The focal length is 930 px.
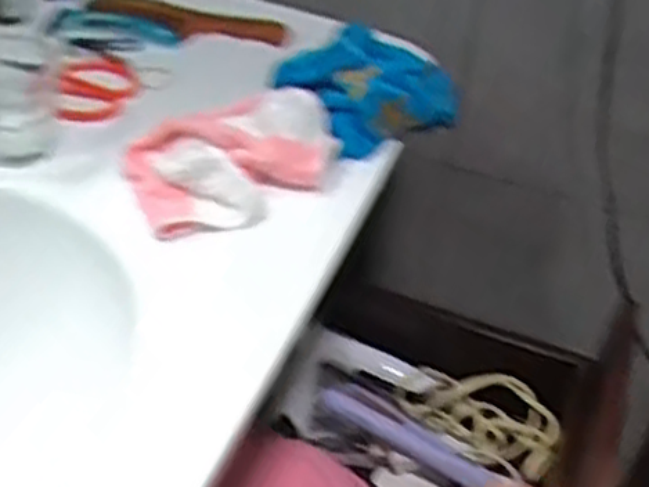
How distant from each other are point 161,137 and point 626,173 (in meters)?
0.389

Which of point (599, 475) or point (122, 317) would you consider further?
point (599, 475)

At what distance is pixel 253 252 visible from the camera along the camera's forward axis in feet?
1.989

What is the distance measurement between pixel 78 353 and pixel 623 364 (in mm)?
549

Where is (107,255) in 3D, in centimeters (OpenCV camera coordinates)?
(-15.0, 0.8, 63.9)

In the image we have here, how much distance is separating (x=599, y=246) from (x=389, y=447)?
0.939 feet

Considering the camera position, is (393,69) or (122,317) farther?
(393,69)

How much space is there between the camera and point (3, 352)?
2.137ft

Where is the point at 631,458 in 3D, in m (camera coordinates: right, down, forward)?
(0.355, 0.249, 1.069)

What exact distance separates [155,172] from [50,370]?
15.7 centimetres

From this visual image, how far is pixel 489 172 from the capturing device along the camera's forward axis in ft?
3.044

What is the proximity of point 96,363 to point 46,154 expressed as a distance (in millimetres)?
162

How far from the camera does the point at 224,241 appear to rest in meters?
0.615

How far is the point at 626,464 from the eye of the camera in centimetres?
107.6

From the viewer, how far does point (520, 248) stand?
0.985 metres

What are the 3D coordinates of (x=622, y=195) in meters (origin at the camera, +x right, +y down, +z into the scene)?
(0.263, -0.042, 0.817)

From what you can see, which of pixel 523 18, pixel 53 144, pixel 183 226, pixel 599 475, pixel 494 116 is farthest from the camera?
pixel 599 475

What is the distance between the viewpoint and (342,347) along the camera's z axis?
0.932 meters

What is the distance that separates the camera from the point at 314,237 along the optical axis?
584mm

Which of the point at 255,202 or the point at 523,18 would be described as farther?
the point at 523,18

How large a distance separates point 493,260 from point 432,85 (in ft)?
1.281

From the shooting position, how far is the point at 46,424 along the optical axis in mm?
638

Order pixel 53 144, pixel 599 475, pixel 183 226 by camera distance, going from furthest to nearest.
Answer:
pixel 599 475 → pixel 53 144 → pixel 183 226
